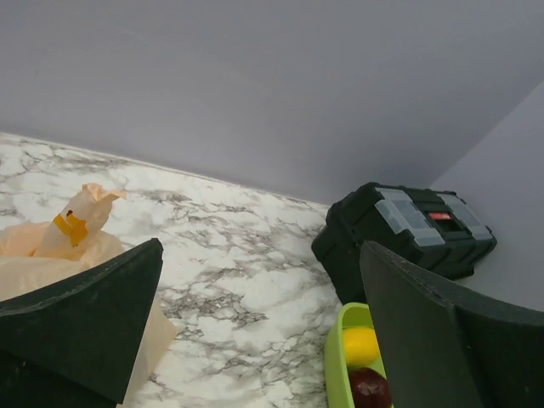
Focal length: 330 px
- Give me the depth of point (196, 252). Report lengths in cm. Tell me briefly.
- Somewhere near 58.9 centimeters.
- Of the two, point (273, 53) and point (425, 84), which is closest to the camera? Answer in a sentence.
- The nearer one is point (273, 53).
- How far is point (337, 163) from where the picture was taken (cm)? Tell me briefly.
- Depth: 83.6 centimeters.
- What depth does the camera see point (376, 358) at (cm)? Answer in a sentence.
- It's 56.9 centimeters away.
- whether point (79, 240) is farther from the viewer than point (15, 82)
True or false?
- False.
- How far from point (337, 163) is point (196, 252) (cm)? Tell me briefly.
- About 43.1 centimeters, straight-line.
